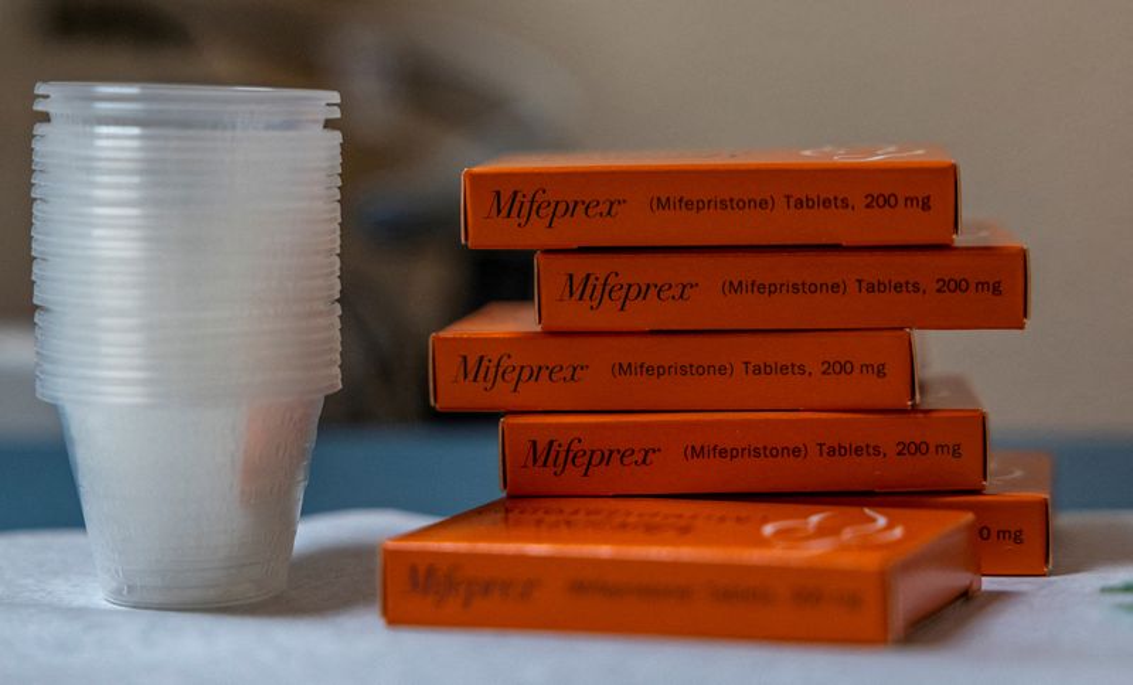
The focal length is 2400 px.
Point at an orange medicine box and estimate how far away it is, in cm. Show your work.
Location: (683, 566)
Edges: (381, 566), (976, 566)
Apparent span = 976 − 381 = 595 px
Physical span ≈ 11.0 cm
Distance = focal length × physical span / apparent span = 2400 × 11.0 / 595 = 44.4 cm
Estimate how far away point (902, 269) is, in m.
0.497
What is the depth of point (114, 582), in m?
0.490
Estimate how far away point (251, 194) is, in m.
0.472
